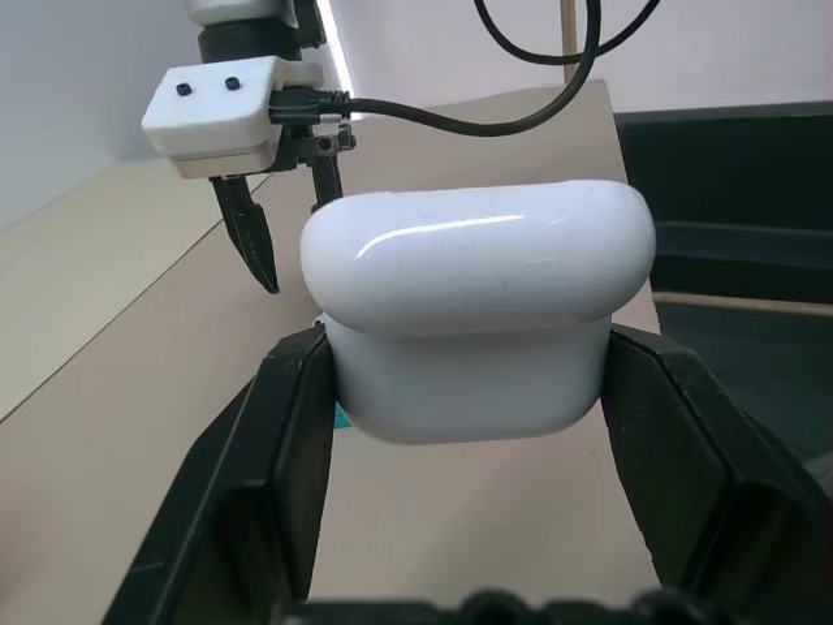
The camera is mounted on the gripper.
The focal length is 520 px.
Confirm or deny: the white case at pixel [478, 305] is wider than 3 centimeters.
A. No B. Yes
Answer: B. Yes
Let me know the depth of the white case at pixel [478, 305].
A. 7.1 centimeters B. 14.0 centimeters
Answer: A. 7.1 centimeters
